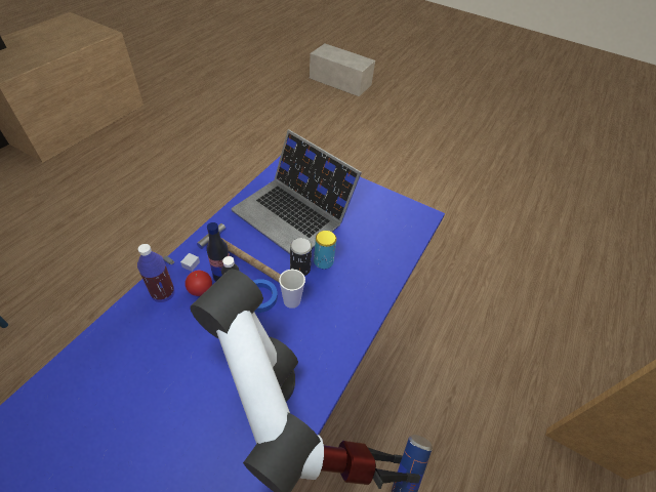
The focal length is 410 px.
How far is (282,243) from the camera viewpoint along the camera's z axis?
1388mm

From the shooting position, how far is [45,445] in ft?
3.151

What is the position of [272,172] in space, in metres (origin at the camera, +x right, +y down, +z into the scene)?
(-0.222, -0.291, 1.635)

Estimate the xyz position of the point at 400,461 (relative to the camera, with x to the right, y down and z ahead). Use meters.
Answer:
(0.162, 0.483, 0.922)

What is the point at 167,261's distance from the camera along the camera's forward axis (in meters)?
1.310

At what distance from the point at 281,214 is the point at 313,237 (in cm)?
15.3

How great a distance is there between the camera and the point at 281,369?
0.987 meters

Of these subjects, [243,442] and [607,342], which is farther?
[607,342]

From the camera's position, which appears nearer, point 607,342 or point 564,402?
point 564,402

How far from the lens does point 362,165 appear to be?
275.1 centimetres

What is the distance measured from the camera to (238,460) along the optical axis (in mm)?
968

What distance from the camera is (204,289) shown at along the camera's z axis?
3.969 feet

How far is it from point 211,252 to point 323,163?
513 mm

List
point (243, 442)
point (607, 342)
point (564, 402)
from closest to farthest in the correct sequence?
point (243, 442)
point (564, 402)
point (607, 342)

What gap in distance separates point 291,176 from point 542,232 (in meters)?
1.708

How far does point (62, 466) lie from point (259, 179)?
1065mm

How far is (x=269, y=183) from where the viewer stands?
1.573 m

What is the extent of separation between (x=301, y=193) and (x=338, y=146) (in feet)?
4.728

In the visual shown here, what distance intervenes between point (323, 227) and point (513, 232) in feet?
4.915

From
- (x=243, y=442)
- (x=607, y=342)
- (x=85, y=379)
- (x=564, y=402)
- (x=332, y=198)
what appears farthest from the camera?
(x=607, y=342)

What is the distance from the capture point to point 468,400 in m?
1.777

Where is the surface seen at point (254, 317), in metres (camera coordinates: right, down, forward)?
(-0.163, 0.159, 0.918)

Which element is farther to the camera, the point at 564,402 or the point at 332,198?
the point at 564,402
